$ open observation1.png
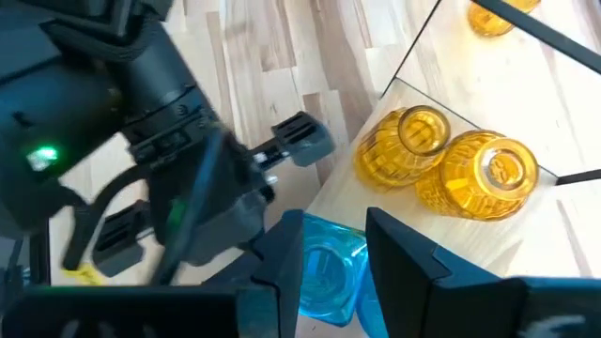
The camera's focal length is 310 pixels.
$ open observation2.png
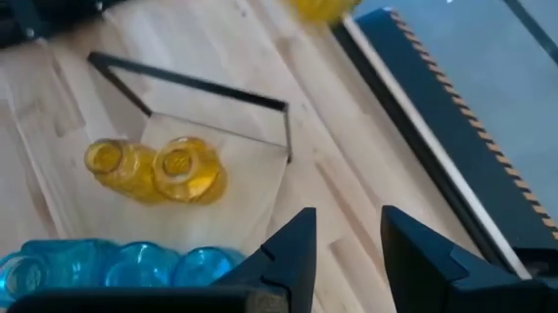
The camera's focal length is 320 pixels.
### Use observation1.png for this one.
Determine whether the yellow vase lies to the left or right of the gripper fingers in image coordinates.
right

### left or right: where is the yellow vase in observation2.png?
left

